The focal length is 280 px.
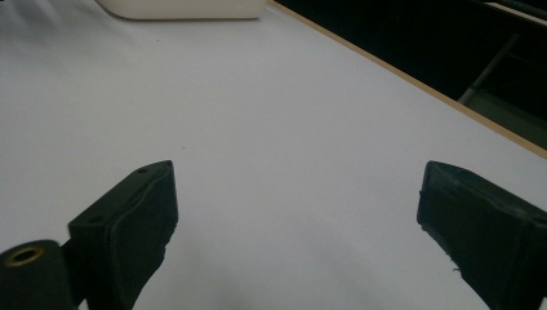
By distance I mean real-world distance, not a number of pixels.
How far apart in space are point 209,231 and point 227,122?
107mm

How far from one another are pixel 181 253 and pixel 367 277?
10.6 centimetres

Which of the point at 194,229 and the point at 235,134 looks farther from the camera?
the point at 235,134

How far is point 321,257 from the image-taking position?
16.5 cm

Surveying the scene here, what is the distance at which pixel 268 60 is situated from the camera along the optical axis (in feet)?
1.166

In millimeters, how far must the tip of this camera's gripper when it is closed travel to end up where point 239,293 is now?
72

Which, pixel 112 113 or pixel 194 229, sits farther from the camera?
pixel 112 113

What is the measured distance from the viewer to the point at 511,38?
49.16 inches

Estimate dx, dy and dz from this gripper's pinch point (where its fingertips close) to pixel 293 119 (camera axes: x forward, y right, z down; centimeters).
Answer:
(15.4, 1.1, -4.0)

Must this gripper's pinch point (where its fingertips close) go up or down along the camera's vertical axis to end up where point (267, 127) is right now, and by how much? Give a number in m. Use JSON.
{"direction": "up", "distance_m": 0.031}

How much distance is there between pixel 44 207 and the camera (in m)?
0.146

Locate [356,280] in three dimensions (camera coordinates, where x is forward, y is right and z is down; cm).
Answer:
(15.9, 4.8, 7.2)

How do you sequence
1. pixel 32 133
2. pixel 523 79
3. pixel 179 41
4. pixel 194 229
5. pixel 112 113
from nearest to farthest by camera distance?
pixel 194 229
pixel 32 133
pixel 112 113
pixel 179 41
pixel 523 79

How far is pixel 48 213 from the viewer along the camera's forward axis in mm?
144

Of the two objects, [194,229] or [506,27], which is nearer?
[194,229]

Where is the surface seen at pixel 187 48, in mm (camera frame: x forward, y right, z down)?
(323, -99, -123)

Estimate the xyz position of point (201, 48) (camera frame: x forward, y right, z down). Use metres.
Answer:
(0.333, -0.085, -0.126)

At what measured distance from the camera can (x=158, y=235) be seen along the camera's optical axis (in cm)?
7.8

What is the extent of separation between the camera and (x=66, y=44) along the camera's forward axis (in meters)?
0.267

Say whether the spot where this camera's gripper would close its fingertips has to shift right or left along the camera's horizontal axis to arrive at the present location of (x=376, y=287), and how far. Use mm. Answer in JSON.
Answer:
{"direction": "right", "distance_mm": 50}

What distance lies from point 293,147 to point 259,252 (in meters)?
0.102

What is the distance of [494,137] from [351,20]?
129.0cm

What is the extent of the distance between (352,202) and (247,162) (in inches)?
3.26

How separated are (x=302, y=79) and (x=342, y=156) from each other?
0.444 feet

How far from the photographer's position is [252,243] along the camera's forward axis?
6.33 inches

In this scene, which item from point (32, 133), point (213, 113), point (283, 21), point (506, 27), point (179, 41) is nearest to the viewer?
point (32, 133)

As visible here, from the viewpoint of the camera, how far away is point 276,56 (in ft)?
1.217
